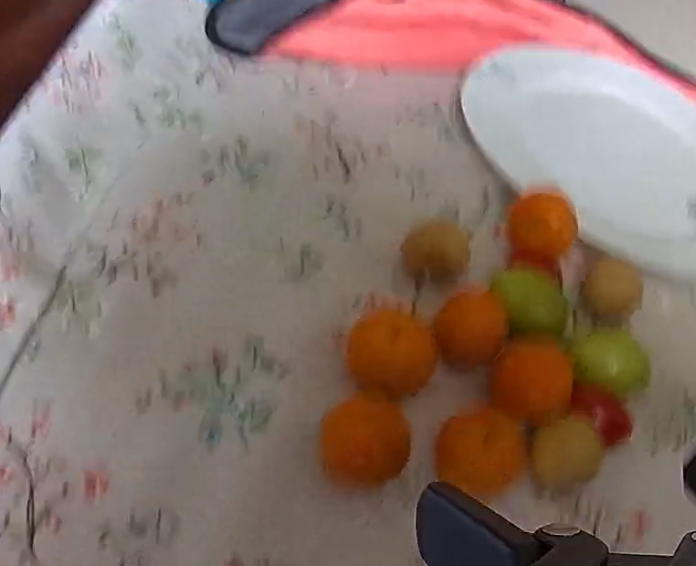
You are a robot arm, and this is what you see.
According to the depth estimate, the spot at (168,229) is 29.7 centimeters from the camera.
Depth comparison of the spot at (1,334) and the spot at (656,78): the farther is the spot at (656,78).
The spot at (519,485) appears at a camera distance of 23.9 centimeters.
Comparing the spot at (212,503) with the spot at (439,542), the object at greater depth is the spot at (212,503).
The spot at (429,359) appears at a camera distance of 24.8 centimeters.
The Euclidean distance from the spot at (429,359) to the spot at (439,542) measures 12.6 centimeters.
